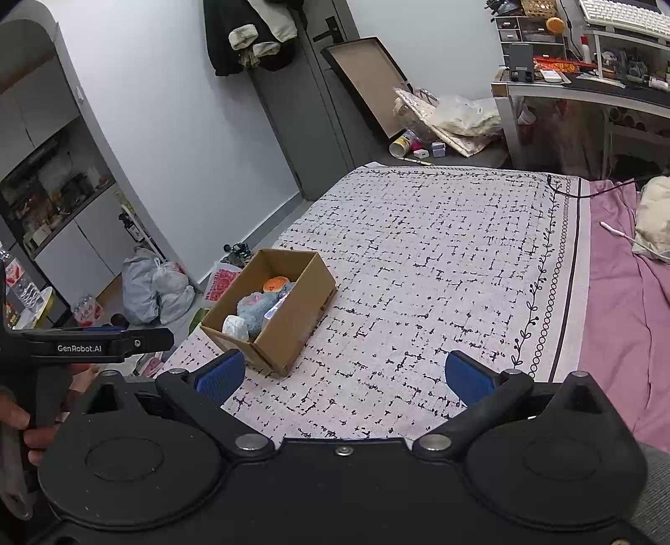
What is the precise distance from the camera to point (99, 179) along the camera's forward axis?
6.311ft

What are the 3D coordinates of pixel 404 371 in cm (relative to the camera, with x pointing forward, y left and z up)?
(40.1, -8.1, -12.6)

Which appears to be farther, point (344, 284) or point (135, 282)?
point (135, 282)

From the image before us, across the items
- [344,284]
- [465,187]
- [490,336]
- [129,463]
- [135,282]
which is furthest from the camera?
[135,282]

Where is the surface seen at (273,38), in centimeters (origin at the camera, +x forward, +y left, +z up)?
(107.0, 31.4, 105.7)

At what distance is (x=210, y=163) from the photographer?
1464 mm

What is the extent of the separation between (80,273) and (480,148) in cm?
274.1

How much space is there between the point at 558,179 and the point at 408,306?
0.484 metres

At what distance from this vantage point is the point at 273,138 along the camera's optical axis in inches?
68.39

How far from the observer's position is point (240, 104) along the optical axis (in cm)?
149.9

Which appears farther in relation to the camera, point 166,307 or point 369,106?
point 166,307

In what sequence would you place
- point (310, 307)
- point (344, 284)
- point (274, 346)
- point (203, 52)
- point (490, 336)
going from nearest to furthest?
point (490, 336), point (274, 346), point (310, 307), point (344, 284), point (203, 52)

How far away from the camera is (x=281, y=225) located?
1.864 meters

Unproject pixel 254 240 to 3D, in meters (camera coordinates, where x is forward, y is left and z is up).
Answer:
(1.760, 0.519, 0.212)

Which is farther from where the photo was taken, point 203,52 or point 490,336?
point 203,52

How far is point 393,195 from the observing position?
2.495 ft

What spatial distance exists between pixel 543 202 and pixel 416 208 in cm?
28.7

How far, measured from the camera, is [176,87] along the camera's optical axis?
1.181 metres

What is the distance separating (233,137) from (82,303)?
1.723m

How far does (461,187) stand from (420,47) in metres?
0.741

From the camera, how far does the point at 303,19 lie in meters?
1.080

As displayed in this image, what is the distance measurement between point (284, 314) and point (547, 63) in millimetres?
972

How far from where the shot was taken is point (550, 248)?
45.1 centimetres
